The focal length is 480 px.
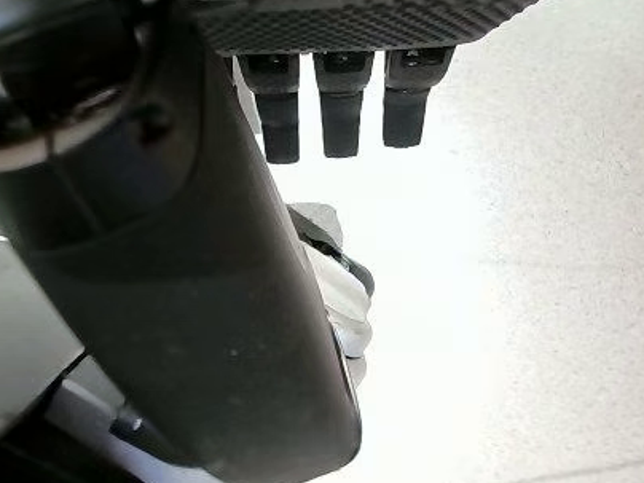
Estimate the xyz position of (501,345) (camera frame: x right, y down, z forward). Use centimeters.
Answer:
(22.1, 12.8, 61.0)

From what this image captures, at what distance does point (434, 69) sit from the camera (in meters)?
0.136

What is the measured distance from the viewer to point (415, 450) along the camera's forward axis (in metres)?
0.613

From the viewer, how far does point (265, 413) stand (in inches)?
3.85

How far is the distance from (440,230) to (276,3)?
58.2 cm

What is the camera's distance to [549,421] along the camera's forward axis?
1.970 ft

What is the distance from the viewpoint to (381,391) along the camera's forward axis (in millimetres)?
620

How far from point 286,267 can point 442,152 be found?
22.91 inches

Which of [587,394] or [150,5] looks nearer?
[150,5]

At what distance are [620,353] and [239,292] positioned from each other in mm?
653

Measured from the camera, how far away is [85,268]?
5.9 cm

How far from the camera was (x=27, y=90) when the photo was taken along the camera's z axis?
52 millimetres

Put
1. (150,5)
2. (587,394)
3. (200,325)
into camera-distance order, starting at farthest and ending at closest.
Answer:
(587,394) > (200,325) > (150,5)

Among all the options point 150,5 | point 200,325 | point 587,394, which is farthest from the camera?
point 587,394

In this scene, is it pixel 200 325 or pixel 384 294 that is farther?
pixel 384 294

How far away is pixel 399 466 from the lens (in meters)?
0.614

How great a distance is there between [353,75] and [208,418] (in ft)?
0.332

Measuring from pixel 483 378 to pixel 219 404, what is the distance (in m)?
0.581

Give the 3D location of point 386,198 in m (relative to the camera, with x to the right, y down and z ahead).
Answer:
(0.083, -0.056, 0.631)

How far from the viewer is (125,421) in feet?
0.310

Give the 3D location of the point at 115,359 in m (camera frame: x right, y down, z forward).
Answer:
(-0.031, 0.018, 0.072)

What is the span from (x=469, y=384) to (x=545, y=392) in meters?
0.089

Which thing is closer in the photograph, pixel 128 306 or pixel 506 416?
pixel 128 306
